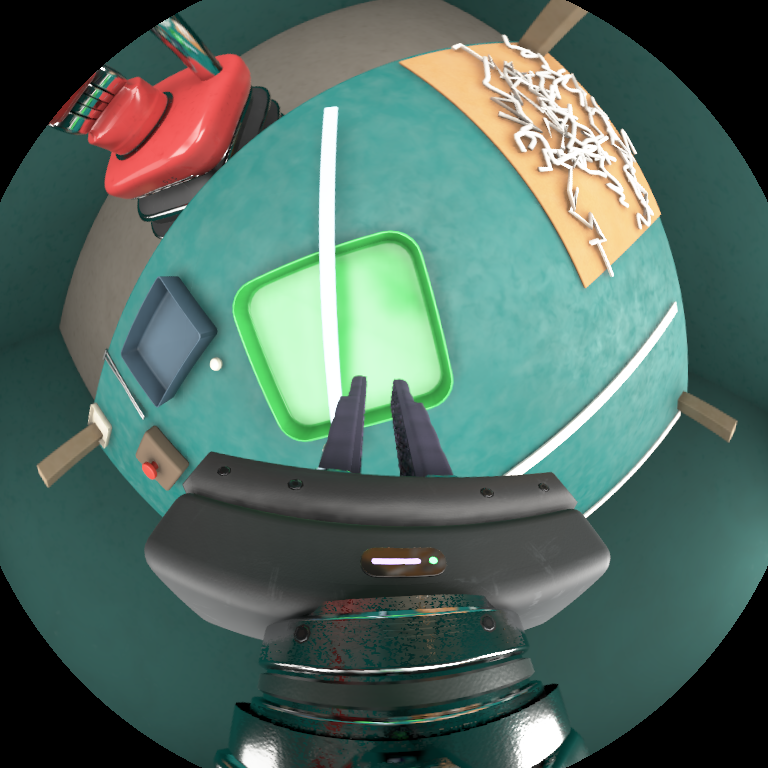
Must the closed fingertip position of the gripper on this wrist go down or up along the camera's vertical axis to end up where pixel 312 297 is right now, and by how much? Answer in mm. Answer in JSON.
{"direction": "up", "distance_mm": 146}

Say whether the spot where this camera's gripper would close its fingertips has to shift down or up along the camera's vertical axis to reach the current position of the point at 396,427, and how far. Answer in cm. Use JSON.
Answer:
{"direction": "down", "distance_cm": 2.1}

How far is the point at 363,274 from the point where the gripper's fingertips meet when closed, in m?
0.248

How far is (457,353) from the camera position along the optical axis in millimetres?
433

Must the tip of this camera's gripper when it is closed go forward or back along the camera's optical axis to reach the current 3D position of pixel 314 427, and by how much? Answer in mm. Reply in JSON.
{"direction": "forward", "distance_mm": 249}

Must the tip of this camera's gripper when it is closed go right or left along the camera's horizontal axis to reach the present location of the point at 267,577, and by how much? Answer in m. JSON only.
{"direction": "left", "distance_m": 0.019}

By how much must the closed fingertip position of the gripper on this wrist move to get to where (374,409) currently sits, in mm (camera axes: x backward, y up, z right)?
(-246, -39, -13)

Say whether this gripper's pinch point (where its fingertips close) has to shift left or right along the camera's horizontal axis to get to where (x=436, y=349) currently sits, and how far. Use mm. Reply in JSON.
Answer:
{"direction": "right", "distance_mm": 93}

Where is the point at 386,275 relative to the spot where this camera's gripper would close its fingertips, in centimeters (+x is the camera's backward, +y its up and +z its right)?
(-17.2, 17.7, 0.8)

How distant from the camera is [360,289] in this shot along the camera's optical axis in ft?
1.268

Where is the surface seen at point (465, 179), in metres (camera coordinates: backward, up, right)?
(-0.326, 0.351, 0.140)

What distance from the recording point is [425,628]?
2.7 centimetres

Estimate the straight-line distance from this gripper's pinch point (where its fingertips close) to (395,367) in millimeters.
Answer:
228

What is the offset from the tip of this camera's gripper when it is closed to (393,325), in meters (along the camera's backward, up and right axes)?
(-0.200, 0.101, 0.020)

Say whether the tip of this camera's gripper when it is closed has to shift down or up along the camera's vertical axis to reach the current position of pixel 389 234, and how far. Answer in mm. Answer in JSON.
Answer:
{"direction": "up", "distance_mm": 219}

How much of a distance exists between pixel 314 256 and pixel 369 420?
0.893ft

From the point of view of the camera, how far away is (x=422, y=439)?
0.120 m

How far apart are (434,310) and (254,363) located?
0.958ft

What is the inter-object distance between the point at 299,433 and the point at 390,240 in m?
0.360

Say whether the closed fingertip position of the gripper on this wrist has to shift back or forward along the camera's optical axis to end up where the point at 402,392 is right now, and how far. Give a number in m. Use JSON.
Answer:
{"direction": "back", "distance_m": 0.032}
